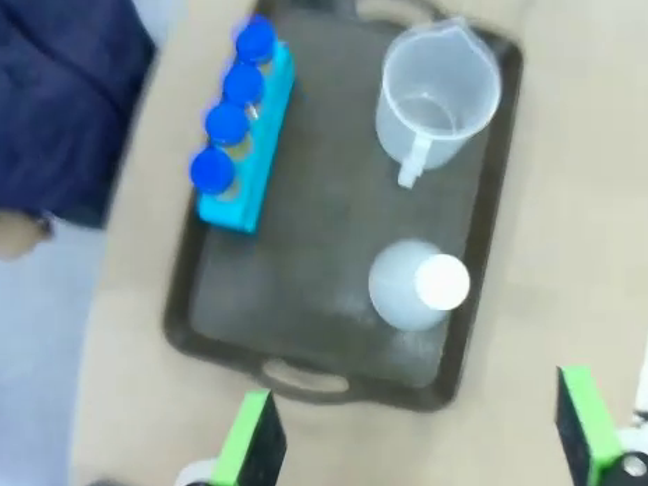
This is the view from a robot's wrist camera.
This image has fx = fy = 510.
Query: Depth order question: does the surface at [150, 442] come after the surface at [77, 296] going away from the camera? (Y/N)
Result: N
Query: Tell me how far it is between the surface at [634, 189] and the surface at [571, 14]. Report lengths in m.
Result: 0.222 m
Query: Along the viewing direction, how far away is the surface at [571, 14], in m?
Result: 0.514 m
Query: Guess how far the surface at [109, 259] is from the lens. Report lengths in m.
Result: 0.495 m
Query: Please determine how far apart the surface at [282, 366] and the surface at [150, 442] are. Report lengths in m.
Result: 0.165 m
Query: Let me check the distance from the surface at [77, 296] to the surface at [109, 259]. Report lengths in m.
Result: 1.065 m
